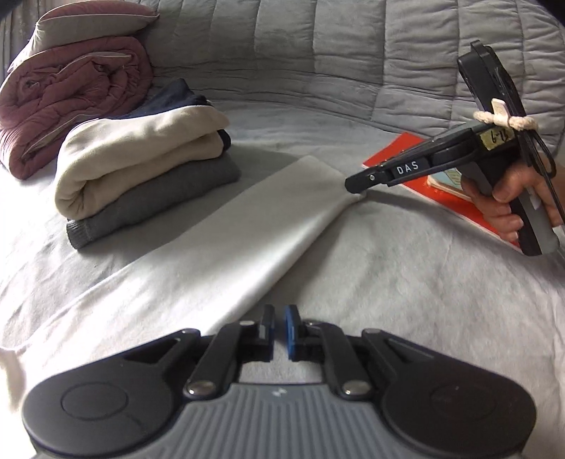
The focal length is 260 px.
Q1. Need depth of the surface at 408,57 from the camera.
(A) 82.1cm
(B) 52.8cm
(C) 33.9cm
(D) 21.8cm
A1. (C) 33.9cm

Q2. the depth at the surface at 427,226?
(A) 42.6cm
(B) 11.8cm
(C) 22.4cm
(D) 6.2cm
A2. (C) 22.4cm

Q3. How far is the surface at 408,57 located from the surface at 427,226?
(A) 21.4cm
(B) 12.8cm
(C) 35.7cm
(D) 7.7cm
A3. (C) 35.7cm

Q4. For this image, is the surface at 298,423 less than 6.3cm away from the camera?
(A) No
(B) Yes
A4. (B) Yes

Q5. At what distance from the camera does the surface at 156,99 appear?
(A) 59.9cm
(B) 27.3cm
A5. (B) 27.3cm

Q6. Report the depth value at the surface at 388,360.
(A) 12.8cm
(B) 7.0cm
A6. (B) 7.0cm

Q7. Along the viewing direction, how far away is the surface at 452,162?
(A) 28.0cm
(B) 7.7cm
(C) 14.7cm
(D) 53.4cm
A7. (C) 14.7cm

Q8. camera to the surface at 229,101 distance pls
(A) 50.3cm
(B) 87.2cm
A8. (A) 50.3cm

